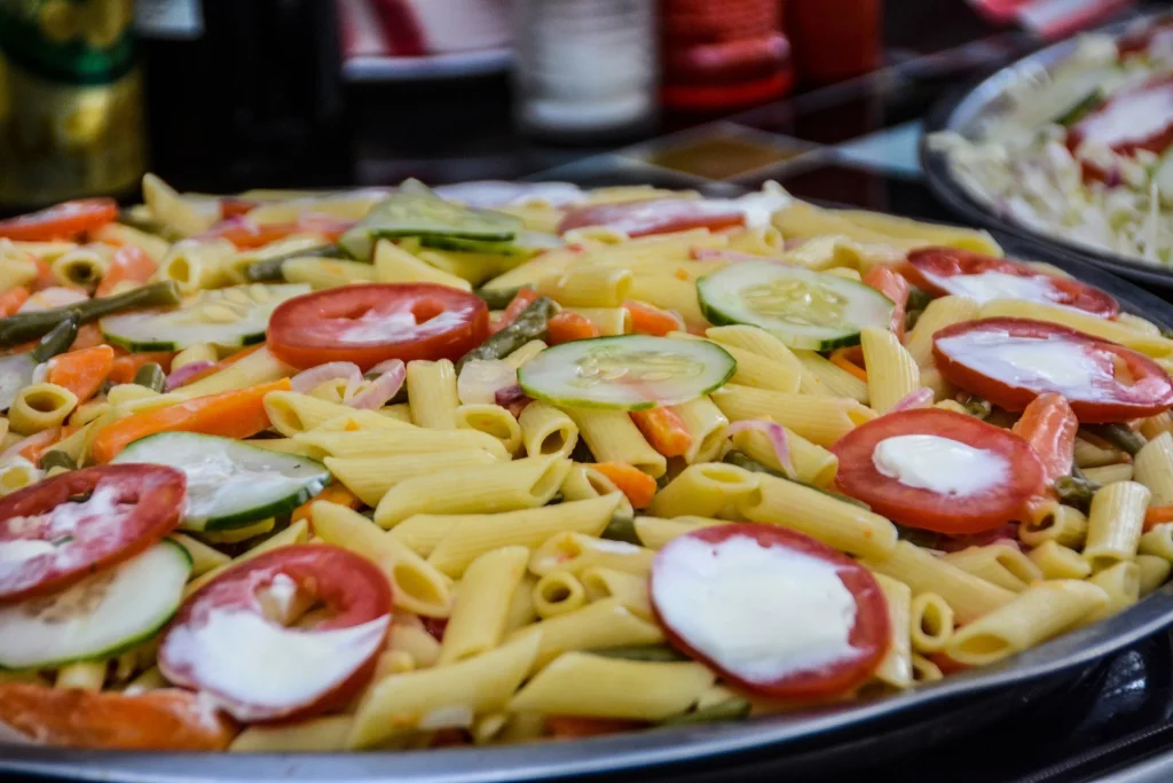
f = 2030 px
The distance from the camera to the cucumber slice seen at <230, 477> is 20.7 inches.
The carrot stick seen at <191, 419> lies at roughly 21.9 inches from the camera.
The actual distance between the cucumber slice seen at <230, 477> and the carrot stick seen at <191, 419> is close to 1.5 inches.
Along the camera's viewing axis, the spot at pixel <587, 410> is 21.8 inches out.
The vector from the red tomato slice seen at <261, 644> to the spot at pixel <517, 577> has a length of 2.7 inches.
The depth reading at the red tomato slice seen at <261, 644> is 18.4 inches.
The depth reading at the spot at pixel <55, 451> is 22.0 inches.
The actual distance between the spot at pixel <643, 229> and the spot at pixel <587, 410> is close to 6.5 inches.
